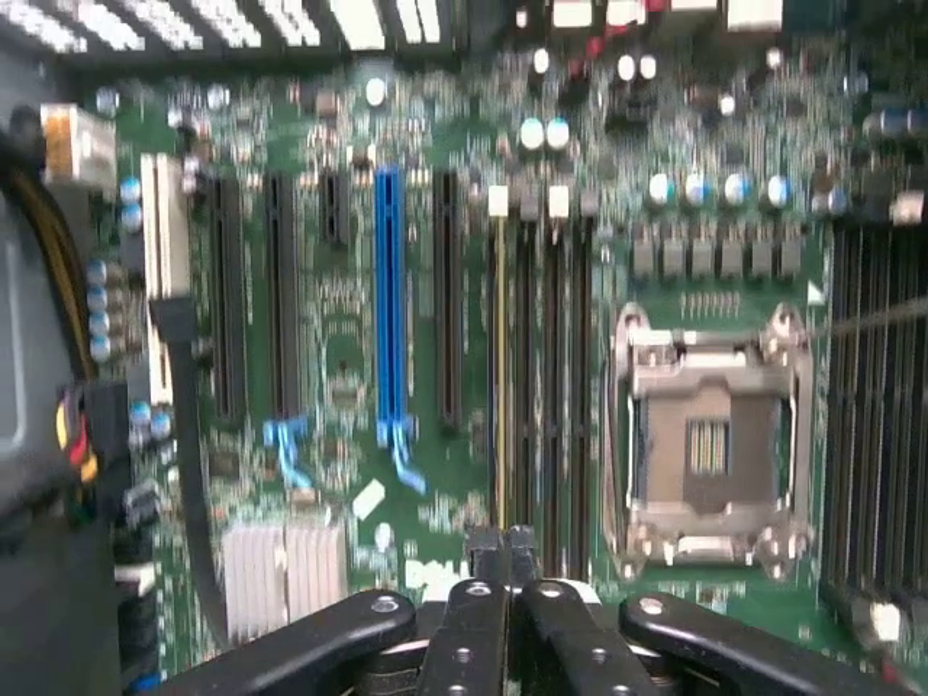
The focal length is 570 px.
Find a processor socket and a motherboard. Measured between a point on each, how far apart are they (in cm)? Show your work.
Processor socket: at (717, 405), depth: about 20.7 cm
Motherboard: at (511, 289), depth: about 20.8 cm
Gap in the image plane: about 8.6 cm
Depth gap = 20.8 - 20.7 = 0.1 cm
Distance = sqrt(gap in the image plane^2 + depth gap^2) = sqrt(8.6^2 + 0.1^2) = 8.6 cm
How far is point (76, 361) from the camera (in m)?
0.21
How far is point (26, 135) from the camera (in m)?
0.17
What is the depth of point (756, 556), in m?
0.21
